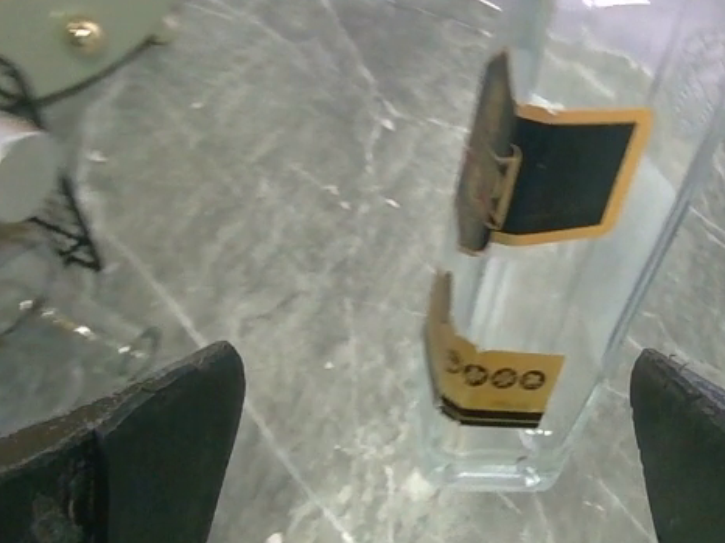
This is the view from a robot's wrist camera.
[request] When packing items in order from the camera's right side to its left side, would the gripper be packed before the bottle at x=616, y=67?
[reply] no
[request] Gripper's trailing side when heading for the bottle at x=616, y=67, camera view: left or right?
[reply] left
